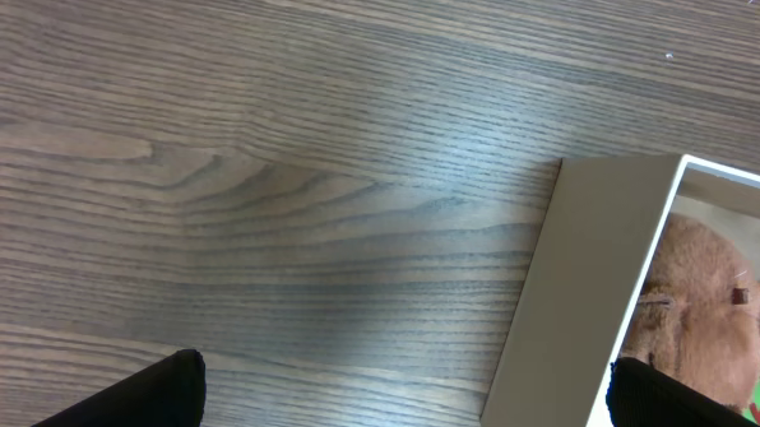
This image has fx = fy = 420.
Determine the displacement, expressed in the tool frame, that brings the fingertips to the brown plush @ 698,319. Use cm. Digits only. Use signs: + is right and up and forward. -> (+12.0, -3.7, +6.5)
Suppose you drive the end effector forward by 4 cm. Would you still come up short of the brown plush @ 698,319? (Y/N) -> Y.
